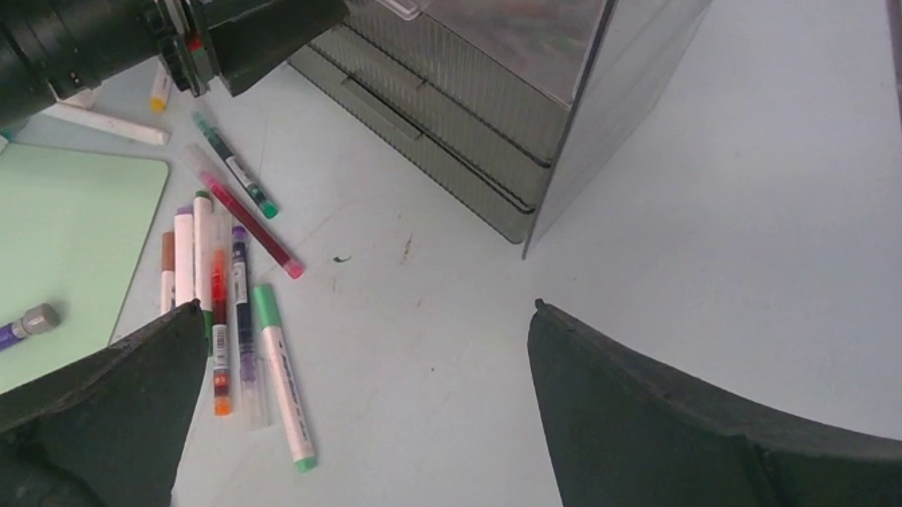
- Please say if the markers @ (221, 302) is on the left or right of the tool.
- Left
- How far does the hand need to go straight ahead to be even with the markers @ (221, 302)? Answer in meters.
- Around 0.137 meters
